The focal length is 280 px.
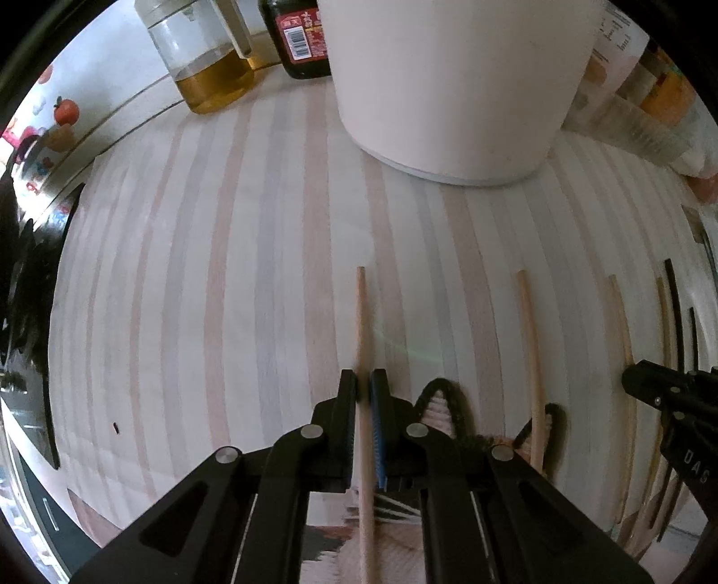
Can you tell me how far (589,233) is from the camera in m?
0.128

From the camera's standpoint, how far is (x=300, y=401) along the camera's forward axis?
0.123 meters

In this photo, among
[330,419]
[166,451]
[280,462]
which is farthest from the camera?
[166,451]

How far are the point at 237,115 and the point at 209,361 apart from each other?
19.4 centimetres

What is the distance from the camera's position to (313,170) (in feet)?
0.487

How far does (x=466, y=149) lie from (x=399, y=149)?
0.115 ft

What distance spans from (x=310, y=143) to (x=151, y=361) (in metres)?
0.174

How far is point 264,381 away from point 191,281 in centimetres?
7.6

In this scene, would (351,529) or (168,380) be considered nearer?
(351,529)

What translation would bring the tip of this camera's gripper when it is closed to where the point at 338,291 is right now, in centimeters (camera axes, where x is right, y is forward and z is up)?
(-1.1, 0.2, 4.1)

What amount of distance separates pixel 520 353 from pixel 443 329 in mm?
43

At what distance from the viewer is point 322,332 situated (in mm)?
129

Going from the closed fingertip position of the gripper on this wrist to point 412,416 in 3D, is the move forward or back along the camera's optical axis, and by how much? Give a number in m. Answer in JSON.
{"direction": "back", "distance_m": 0.042}

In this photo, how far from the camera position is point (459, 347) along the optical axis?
12.2 centimetres

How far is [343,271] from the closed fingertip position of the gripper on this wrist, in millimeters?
52

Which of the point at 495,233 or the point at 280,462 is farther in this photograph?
the point at 495,233

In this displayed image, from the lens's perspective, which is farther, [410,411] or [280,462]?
[410,411]

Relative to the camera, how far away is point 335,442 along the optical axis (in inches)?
2.84

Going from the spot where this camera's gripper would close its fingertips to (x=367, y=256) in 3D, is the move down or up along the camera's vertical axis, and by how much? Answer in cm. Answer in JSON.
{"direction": "up", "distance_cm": 5.9}

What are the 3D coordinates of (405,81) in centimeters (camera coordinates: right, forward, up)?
(1.8, 8.4, 9.2)

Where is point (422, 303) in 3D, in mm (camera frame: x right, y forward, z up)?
(29, 128, 1)

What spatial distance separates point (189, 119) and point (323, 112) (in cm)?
14.8

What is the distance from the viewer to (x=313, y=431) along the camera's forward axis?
74 mm

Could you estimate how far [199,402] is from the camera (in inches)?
4.94

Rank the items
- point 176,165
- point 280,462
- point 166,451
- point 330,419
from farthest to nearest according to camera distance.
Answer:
point 176,165 > point 166,451 > point 330,419 > point 280,462

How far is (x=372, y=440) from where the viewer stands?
114mm

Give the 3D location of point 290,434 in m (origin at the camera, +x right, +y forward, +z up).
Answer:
(-0.021, 0.073, -0.038)
